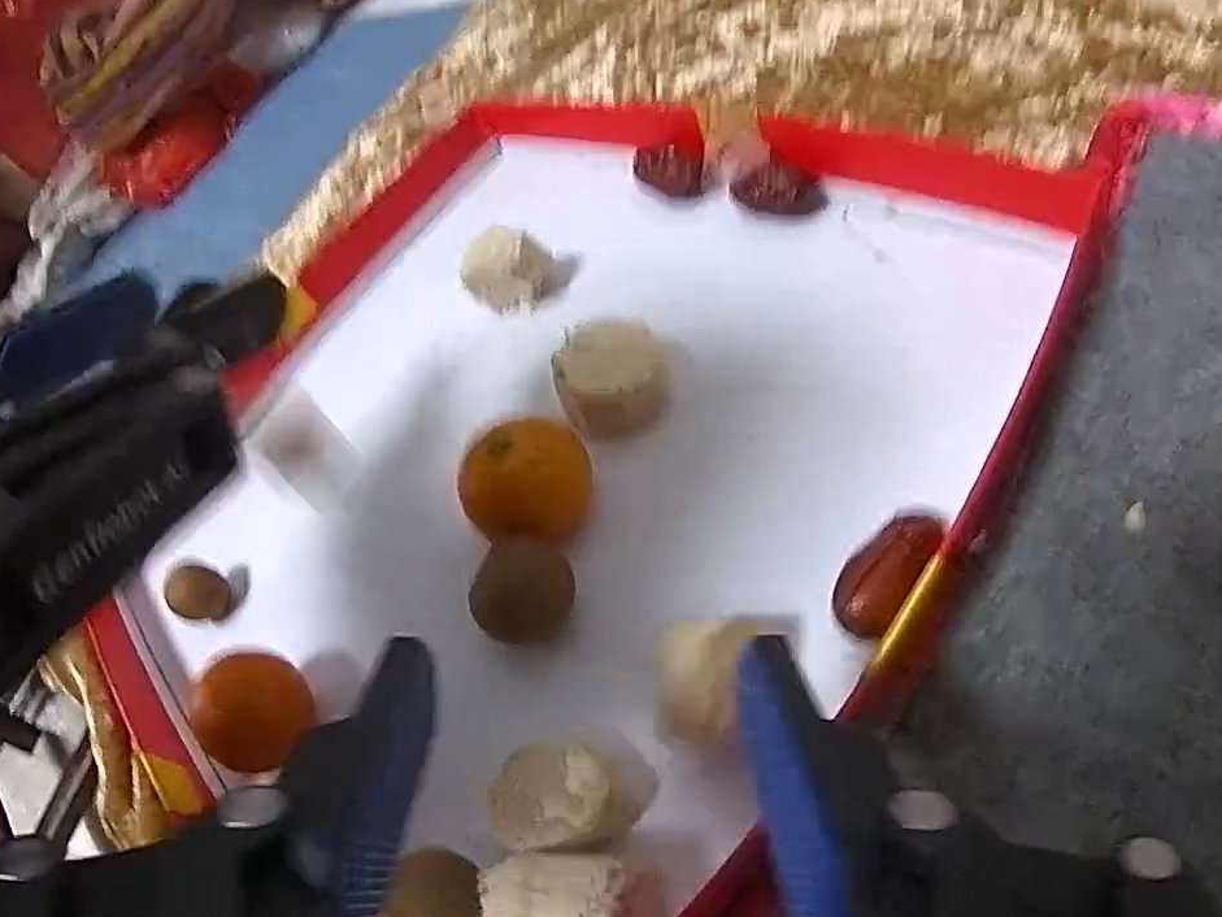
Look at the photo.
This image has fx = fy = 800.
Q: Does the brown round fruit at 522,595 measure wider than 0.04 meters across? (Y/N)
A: N
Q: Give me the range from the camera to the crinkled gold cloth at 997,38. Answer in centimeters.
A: 23.6 centimeters.
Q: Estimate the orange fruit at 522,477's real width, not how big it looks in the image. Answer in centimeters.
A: Somewhere near 3.2 centimeters.
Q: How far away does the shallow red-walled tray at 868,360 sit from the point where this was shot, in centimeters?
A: About 19.6 centimeters from the camera.
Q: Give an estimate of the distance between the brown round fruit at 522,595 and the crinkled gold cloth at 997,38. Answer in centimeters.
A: Best guess: 25.6 centimeters.
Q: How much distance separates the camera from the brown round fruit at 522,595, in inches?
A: 6.9 inches, roughly.
